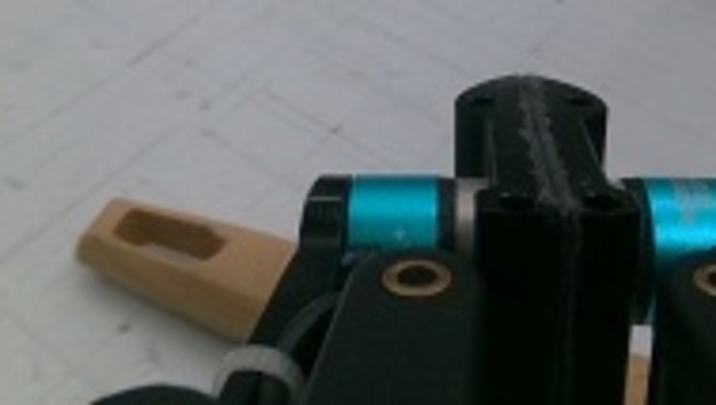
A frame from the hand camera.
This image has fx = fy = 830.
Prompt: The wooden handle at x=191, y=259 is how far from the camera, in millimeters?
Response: The depth is 167 mm.

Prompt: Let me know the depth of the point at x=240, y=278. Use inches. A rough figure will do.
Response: 6 in, roughly.

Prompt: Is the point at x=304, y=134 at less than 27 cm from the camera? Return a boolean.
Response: true

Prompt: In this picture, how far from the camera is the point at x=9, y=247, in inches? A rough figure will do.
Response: It's roughly 7 in from the lens.

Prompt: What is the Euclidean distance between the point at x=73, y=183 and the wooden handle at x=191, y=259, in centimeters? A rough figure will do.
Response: roughly 4 cm

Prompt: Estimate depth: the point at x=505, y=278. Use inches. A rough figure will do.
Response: About 3 in.

